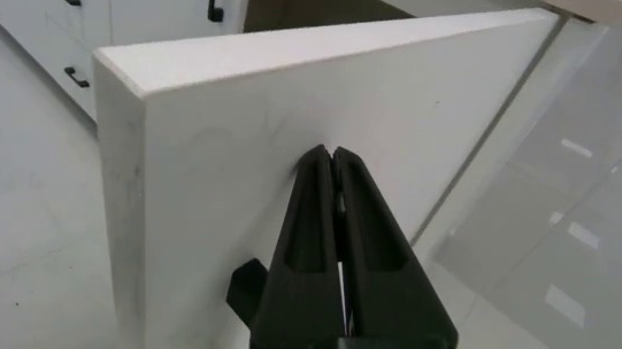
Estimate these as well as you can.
**With the surface at (x=465, y=5) as zero, what's the depth of the surface at (x=453, y=296)?**
64.3 cm

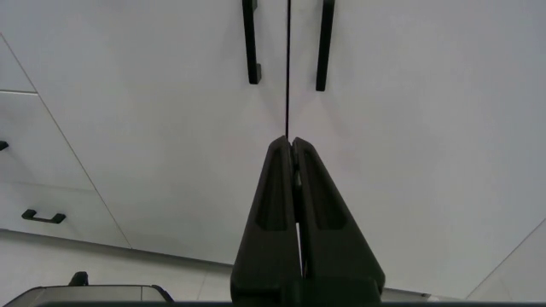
**With the surface at (x=149, y=83) as zero, what's the depth of the surface at (x=71, y=130)?**
8.5 cm

